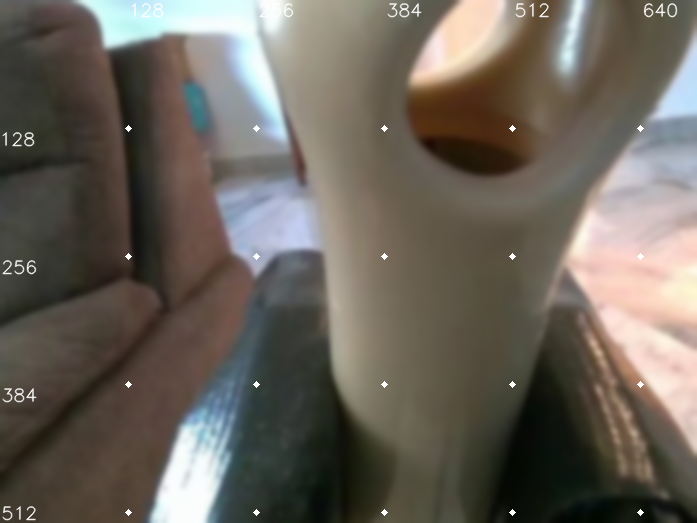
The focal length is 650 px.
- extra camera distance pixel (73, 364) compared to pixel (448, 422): 0.710 m
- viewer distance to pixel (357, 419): 0.066 m
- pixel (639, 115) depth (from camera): 0.068 m
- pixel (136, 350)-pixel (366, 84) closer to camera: Pixel (366, 84)
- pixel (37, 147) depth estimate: 0.802 m
